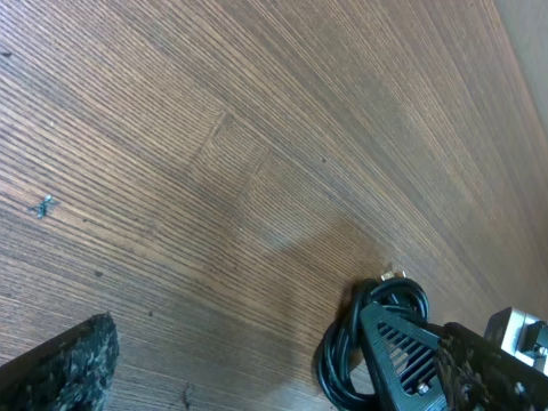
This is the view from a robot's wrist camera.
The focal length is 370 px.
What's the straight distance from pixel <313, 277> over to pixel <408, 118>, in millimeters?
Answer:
About 159 millimeters, straight-line.
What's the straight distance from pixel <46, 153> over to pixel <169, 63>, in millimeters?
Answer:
About 74 millimeters, straight-line.
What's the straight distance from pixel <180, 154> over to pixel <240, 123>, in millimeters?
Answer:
About 41 millimeters, straight-line.
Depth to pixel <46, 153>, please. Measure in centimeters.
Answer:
It's about 16.7 centimeters away.
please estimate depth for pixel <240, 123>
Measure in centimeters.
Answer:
Approximately 22.1 centimeters.
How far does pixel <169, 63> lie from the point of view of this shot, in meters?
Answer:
Pixel <169, 63> sits about 0.192 meters away.
